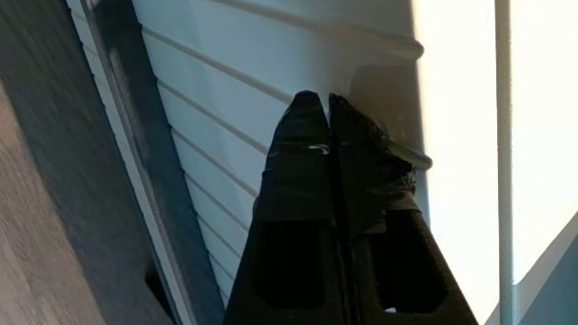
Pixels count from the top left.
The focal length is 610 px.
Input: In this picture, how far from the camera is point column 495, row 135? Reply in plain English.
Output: It's 4.7 inches away.
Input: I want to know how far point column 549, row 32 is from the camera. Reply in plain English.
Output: About 4.6 inches from the camera.
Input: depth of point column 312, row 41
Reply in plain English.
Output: It's about 5.2 inches away.
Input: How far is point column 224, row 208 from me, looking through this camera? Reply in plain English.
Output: Close to 9.3 inches.
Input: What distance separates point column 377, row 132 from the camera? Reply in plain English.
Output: Depth: 4.7 inches.
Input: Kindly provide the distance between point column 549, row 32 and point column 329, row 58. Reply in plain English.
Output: Roughly 1.7 inches.
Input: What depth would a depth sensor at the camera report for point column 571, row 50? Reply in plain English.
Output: Roughly 4.8 inches.
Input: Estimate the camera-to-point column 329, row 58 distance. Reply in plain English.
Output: I'd estimate 5.0 inches.
